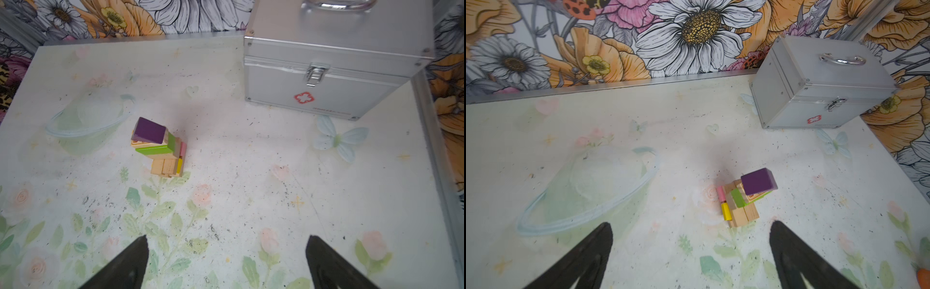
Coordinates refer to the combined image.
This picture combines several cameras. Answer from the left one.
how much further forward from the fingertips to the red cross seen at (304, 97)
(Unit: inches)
I'd say 11.2in.
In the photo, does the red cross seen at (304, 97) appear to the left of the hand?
No
